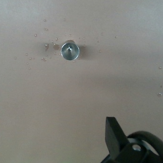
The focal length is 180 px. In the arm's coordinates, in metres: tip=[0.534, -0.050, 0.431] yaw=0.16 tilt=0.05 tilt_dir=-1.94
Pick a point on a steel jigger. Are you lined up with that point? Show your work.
Steel jigger: pixel (69, 51)
Spot straight below the gripper: (64, 58)
Error right in the image: about 0.019 m
Error up in the image: about 0.033 m
Image right, in the arm's axes = (cos(yaw), sin(yaw)) = (cos(0.16), sin(0.16)) = (0.987, 0.159)
Image up, in the arm's axes = (-sin(yaw), cos(yaw)) = (-0.159, 0.987)
Move = error right * image right + error up * image up = 0.019 * (0.987, 0.159) + 0.033 * (-0.159, 0.987) = (0.014, 0.036) m
Target = tip + move = (0.534, -0.050) + (0.014, 0.036) = (0.548, -0.014) m
Distance to move = sqrt(0.014^2 + 0.036^2) = 0.039 m
Lined up (within 0.02 m)? 0.039 >= 0.02, so no
